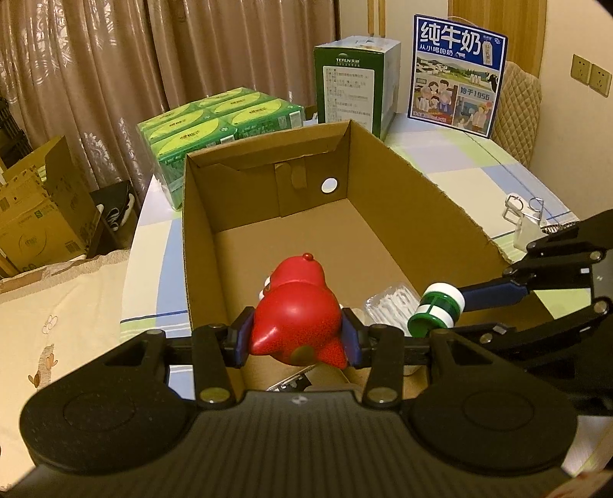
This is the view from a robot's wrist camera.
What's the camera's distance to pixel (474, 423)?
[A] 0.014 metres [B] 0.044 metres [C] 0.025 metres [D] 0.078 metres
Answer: [B] 0.044 metres
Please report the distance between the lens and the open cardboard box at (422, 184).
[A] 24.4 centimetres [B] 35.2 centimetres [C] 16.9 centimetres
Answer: [A] 24.4 centimetres
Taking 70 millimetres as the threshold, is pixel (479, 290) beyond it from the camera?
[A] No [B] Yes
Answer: [B] Yes
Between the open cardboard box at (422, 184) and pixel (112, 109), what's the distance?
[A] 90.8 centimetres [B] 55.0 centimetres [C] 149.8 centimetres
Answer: [C] 149.8 centimetres
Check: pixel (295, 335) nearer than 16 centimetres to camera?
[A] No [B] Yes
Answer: [B] Yes
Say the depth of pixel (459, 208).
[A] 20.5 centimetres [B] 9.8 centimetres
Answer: [A] 20.5 centimetres
